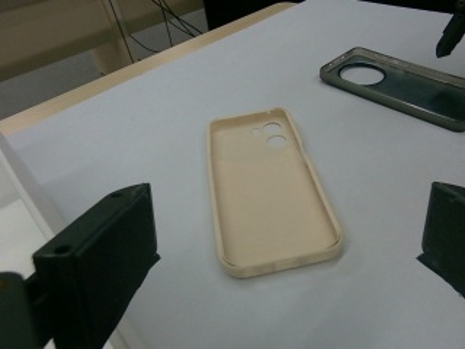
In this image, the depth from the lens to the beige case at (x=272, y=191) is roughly 248 millimetres.
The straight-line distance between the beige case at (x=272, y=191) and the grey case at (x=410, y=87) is 202 millimetres.
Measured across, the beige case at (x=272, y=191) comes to 83 millimetres.
